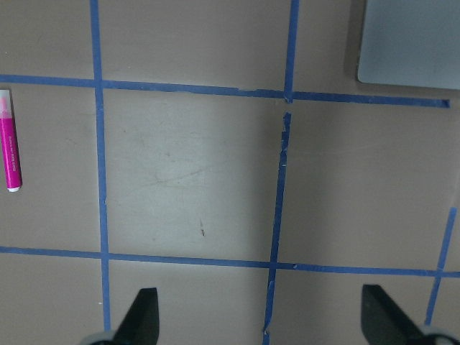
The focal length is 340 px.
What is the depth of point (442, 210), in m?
0.471
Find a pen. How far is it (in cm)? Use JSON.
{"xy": [10, 140], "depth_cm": 43.5}
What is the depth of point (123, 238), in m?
0.482
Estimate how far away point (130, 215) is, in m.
0.473
